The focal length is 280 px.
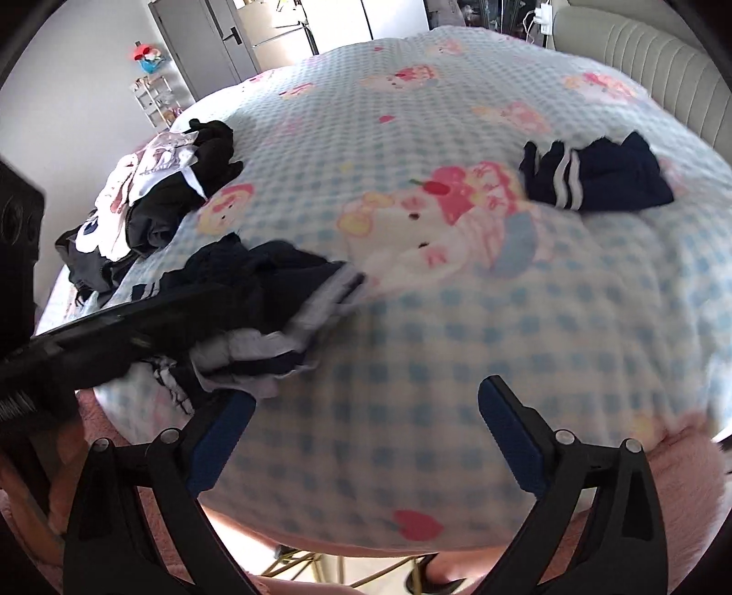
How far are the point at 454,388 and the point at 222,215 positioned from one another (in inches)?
15.18

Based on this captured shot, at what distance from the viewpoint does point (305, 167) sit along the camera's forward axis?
39.2 cm

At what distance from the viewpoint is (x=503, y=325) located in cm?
18.1

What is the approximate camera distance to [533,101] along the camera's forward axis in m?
0.381

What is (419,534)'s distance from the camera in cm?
13.9

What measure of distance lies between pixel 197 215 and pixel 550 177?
1.693ft

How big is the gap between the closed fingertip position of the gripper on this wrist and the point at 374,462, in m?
0.080

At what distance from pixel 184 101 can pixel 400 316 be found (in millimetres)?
3202

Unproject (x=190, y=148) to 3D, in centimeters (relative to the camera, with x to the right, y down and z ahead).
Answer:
(-32.8, -28.2, 39.8)

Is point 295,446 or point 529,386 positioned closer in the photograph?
point 529,386

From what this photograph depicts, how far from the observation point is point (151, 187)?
13.61 inches

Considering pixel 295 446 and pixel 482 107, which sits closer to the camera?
pixel 295 446

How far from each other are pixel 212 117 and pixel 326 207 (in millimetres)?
938

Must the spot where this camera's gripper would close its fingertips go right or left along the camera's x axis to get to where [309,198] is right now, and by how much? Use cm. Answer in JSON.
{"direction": "left", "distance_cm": 7.2}

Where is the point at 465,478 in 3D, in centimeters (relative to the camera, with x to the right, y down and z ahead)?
(6.3, 11.3, 14.3)

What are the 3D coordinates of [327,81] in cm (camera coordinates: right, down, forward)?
(-11.4, -65.2, 65.7)

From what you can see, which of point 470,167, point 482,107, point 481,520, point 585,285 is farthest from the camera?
point 482,107

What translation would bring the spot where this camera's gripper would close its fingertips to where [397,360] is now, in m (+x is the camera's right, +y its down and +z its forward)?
(0.021, 0.007, 0.064)

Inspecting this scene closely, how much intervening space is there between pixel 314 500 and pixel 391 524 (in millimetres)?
58

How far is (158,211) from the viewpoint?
347 mm

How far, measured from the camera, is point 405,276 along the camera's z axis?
0.770ft

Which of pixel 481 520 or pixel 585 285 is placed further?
pixel 585 285

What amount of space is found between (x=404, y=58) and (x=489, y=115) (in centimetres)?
51.1

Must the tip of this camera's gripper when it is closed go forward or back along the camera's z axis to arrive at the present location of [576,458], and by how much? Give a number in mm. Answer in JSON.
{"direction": "back", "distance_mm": 77}

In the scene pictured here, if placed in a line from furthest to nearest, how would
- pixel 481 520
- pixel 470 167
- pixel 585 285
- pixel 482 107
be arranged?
1. pixel 482 107
2. pixel 470 167
3. pixel 585 285
4. pixel 481 520

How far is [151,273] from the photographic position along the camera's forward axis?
1.082ft

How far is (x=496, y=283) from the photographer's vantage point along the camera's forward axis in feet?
0.665
